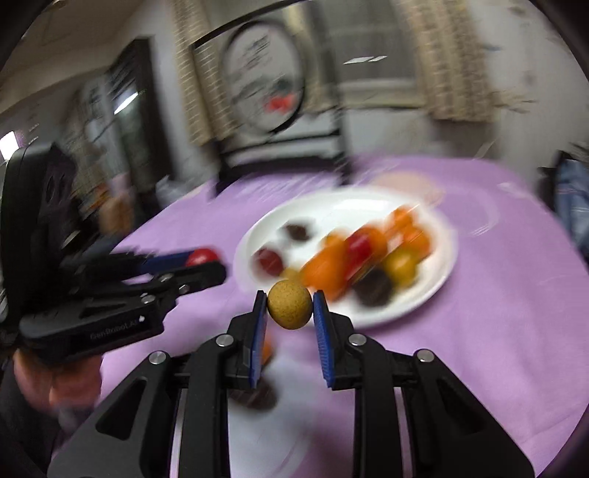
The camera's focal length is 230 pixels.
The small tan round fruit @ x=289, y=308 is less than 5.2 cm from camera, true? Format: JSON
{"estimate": false}
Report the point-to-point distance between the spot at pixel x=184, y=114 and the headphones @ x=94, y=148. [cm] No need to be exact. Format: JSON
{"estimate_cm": null}
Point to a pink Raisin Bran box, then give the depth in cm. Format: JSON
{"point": null, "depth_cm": null}
